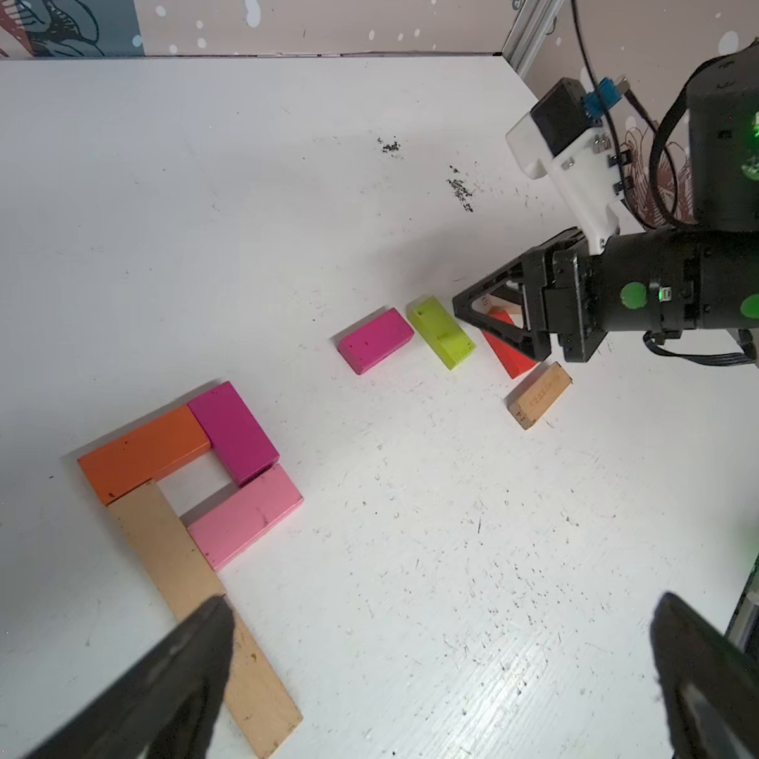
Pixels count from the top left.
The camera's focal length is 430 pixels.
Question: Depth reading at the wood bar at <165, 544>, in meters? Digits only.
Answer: 0.236

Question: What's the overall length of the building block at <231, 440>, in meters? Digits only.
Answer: 0.062

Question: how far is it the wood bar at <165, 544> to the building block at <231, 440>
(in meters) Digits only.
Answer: 0.063

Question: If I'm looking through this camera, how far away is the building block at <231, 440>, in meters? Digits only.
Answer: 0.271

